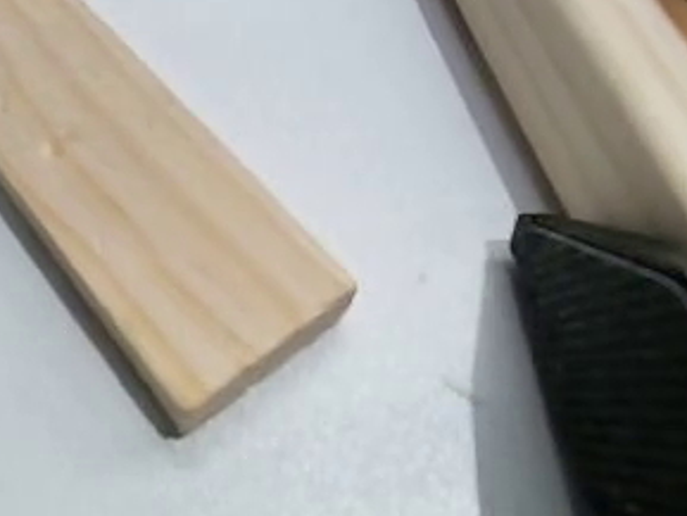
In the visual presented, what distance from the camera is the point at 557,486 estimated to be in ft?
0.305

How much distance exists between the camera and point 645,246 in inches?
3.26

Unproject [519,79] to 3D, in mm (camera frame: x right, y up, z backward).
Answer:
(26, 27, -112)

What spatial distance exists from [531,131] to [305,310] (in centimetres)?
4.7

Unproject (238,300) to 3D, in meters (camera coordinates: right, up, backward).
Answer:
(-0.013, -0.005, -0.089)

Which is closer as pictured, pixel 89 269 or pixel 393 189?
pixel 89 269

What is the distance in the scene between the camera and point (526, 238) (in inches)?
3.92

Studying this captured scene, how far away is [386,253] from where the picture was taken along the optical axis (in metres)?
0.104

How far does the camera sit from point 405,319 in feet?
0.326

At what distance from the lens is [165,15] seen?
0.120 meters

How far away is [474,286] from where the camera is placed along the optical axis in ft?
0.342

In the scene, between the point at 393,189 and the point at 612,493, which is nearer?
the point at 612,493

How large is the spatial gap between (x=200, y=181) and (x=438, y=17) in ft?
0.195

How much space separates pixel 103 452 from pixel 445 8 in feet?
0.312

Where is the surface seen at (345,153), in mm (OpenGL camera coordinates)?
(0, 16, -111)

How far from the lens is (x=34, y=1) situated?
105mm

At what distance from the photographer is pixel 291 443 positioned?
8.9 centimetres

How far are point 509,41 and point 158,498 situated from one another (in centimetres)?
8.2

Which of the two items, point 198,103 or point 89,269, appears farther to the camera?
point 198,103

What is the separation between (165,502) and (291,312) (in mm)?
27
